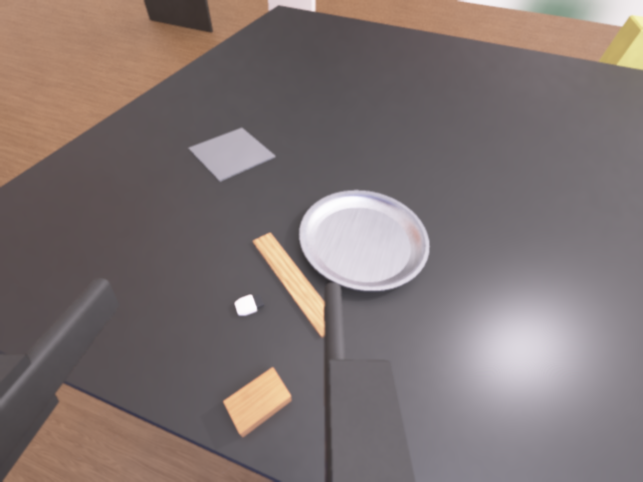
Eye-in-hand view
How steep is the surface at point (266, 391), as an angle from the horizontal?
roughly 0 degrees
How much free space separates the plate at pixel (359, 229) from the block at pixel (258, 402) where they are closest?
roughly 11 centimeters
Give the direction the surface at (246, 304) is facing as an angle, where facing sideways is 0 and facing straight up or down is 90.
roughly 89 degrees
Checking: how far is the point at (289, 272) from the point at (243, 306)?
roughly 6 centimeters
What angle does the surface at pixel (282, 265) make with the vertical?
roughly 90 degrees
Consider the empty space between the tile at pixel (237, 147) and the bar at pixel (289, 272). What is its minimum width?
roughly 13 centimeters
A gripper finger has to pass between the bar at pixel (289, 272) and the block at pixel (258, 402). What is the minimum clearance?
roughly 6 centimeters
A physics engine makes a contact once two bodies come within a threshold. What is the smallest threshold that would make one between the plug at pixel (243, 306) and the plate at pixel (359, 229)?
roughly 6 centimeters
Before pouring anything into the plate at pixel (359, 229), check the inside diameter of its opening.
roughly 15 centimeters
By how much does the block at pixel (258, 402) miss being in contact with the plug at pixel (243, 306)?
roughly 6 centimeters
